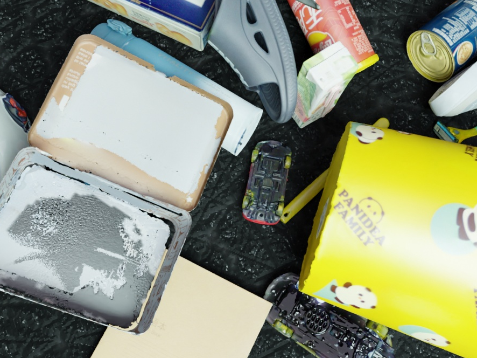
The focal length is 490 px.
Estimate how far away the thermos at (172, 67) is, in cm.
59.1
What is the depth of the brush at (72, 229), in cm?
54.3
